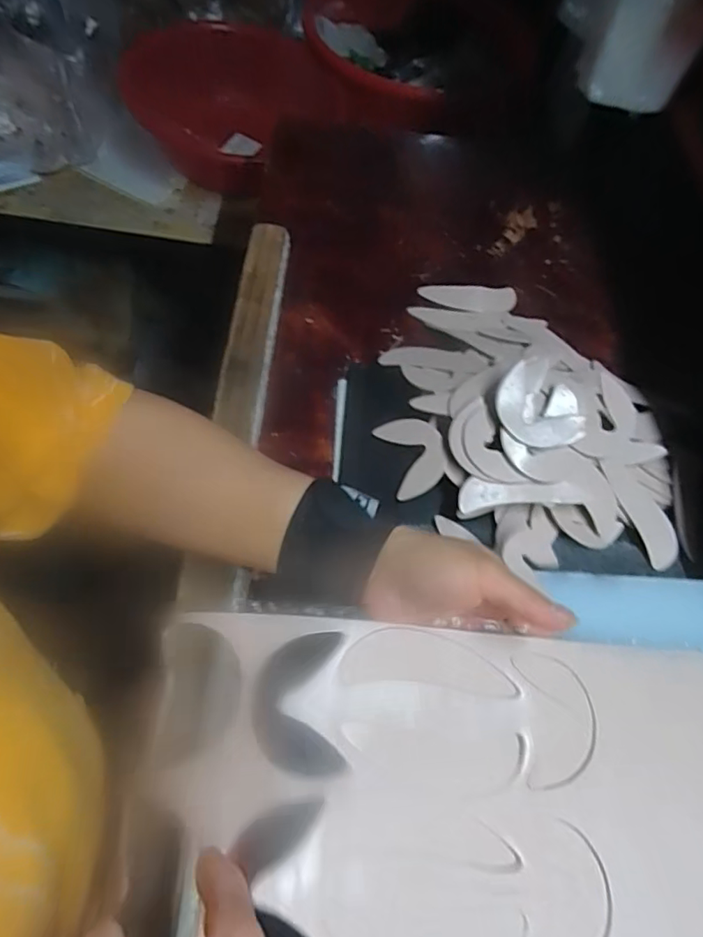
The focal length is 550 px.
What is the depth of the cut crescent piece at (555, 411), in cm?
40.8
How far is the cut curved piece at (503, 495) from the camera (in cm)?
40.1
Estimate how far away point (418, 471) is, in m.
0.429
